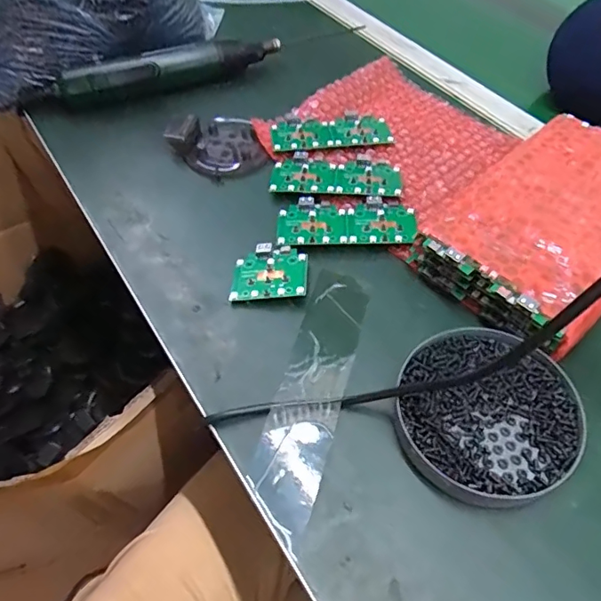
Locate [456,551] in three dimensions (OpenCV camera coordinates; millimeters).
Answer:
(89, 144, 295)

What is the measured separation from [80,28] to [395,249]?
1.266ft

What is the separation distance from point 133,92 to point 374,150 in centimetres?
26.2

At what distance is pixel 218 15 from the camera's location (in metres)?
0.660

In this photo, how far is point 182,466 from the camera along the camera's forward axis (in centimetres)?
56.7

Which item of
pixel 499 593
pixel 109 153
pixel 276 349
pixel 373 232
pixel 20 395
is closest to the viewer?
pixel 499 593

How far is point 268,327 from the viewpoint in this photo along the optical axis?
38.6 centimetres

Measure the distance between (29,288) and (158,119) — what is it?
57.3 centimetres

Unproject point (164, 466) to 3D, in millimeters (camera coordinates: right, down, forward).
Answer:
(-145, 177, 550)

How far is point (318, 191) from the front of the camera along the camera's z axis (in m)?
0.459

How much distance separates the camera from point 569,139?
439 mm

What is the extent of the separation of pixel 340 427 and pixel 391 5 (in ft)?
2.665

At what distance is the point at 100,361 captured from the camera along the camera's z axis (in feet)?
3.287

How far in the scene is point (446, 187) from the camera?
1.539 feet

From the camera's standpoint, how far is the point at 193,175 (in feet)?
1.603

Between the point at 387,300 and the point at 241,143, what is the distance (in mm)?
227

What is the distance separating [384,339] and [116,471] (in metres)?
0.302

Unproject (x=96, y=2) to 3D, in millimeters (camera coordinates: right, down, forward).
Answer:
(-201, -294, 508)

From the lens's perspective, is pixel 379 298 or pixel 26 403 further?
pixel 26 403

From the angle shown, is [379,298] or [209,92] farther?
[209,92]

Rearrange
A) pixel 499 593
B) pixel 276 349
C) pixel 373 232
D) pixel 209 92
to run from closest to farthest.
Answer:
1. pixel 499 593
2. pixel 276 349
3. pixel 373 232
4. pixel 209 92

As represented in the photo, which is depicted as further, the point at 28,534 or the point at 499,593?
the point at 28,534

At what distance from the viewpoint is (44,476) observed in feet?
1.406
